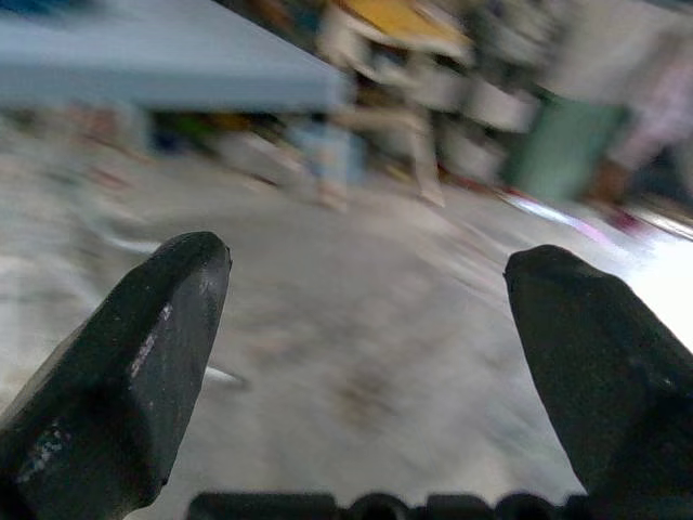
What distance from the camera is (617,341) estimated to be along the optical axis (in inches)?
2.55

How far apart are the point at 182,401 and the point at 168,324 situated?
1.7 centimetres

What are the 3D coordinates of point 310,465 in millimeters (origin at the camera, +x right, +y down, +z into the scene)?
(-72, 416, 890)

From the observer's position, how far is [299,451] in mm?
909

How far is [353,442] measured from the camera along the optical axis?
939 millimetres

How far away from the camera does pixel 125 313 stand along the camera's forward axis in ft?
0.21

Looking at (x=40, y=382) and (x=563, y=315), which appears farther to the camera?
(x=563, y=315)

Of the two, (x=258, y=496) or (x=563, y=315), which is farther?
(x=563, y=315)

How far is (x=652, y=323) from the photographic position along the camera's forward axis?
0.218 ft

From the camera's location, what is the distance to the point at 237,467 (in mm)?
866

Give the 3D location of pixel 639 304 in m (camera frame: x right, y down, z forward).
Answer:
(0.047, 0.007, 0.071)

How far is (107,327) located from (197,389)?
0.097ft

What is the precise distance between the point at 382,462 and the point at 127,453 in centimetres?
94.9

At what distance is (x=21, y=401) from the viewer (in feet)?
0.19

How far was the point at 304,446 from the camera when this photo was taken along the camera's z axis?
3.008 feet

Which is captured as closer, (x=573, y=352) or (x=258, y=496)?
(x=258, y=496)

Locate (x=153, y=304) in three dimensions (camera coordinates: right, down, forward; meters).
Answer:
(-0.029, 0.007, 0.067)

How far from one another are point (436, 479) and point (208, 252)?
0.96 meters

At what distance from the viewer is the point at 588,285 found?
0.07m
